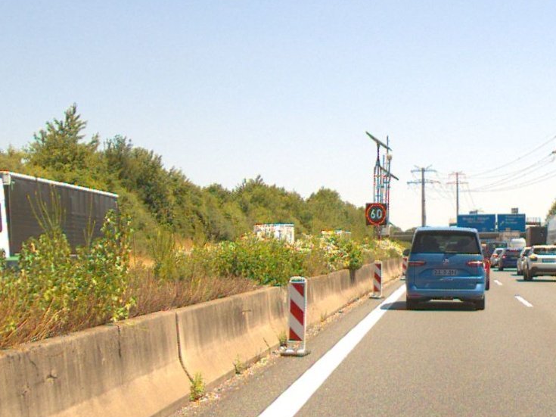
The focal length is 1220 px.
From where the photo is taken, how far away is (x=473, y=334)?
66.3 ft

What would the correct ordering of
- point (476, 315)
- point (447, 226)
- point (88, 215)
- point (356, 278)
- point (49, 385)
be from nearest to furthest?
1. point (49, 385)
2. point (88, 215)
3. point (476, 315)
4. point (447, 226)
5. point (356, 278)

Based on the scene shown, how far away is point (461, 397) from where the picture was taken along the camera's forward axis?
1203 cm

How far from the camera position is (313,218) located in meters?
27.6

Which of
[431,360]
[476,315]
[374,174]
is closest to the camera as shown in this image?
[431,360]

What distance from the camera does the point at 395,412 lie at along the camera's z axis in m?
11.0

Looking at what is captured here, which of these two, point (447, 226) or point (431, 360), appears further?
point (447, 226)

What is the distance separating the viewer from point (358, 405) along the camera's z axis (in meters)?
11.5

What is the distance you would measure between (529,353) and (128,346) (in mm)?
8219

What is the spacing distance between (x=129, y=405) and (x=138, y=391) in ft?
1.40

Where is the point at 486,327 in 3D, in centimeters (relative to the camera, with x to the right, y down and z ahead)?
(381, 208, 2211)

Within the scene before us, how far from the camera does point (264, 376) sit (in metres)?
14.0

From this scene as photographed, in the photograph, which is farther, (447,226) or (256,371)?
(447,226)

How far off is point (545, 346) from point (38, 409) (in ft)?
37.0

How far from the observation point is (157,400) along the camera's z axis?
10606 mm

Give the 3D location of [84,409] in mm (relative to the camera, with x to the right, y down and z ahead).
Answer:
(-1347, 1353, 8831)

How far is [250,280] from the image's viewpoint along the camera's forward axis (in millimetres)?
18460

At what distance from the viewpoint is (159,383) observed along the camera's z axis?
11.0 meters

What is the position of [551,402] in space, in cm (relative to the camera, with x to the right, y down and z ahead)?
(262, 178, 1150)

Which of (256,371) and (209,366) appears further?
(256,371)

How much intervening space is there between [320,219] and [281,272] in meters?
7.95

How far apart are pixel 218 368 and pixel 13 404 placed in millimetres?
5829

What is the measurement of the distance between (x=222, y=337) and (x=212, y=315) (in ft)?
1.69
